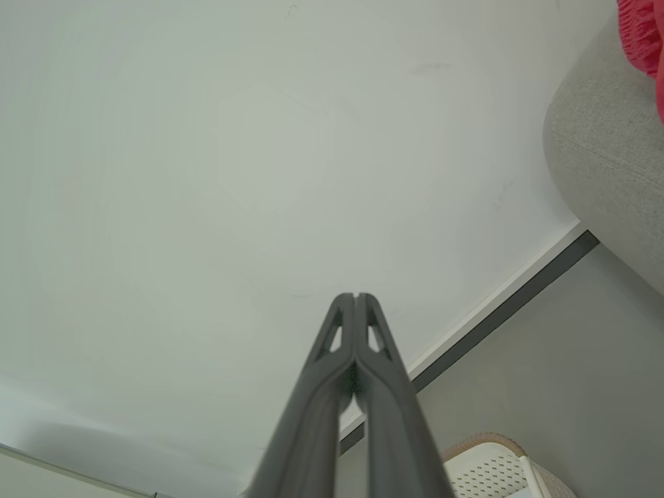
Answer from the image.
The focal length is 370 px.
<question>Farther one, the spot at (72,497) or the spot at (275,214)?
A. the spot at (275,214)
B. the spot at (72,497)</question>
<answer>B.</answer>
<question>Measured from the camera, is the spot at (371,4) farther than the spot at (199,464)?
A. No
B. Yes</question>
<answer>A.</answer>
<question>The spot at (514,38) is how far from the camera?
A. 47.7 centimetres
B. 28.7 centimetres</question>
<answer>A.</answer>
